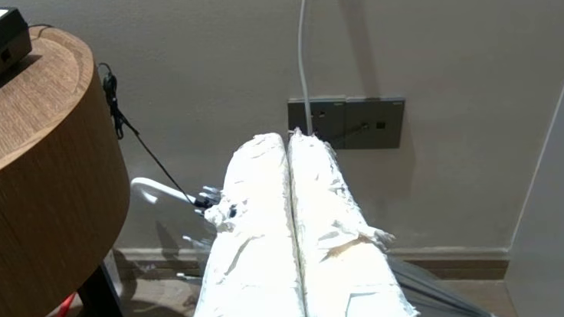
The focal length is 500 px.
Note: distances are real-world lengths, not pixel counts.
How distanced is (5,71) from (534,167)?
78.4cm

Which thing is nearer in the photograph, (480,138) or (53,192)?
(53,192)

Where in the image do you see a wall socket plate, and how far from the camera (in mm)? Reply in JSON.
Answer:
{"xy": [346, 122], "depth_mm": 781}

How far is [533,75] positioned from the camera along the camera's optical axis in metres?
0.73

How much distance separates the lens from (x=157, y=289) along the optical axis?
976 millimetres

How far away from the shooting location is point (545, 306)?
80.8 cm

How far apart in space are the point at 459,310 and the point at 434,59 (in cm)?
44.5

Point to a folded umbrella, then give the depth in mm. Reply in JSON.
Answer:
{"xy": [439, 300], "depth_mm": 874}

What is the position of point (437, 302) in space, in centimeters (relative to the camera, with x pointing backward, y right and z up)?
(-87.3, 26.9, -25.3)

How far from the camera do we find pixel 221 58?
2.366 feet

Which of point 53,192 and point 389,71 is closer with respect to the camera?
point 53,192

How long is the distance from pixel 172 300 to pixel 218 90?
17.76 inches

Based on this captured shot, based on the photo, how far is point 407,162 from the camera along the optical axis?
83.4cm

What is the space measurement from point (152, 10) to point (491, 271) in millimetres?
777

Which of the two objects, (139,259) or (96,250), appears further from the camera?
(139,259)

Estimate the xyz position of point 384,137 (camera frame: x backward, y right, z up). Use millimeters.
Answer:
(-797, 158, 32)

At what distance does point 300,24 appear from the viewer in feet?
2.25

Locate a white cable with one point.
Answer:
[303,10]

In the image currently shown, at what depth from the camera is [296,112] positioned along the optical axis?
77.7 cm

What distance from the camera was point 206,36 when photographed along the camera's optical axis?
69.9cm
